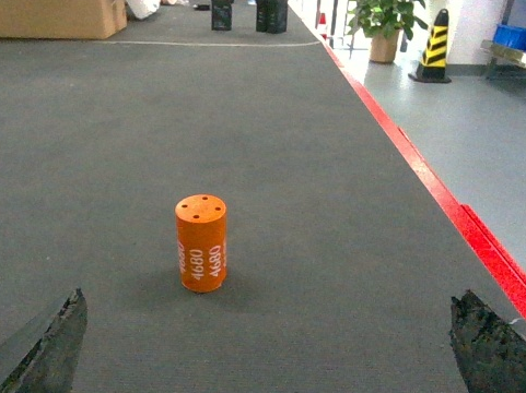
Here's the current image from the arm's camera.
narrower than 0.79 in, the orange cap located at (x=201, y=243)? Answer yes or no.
no

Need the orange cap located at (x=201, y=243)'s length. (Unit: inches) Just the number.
4

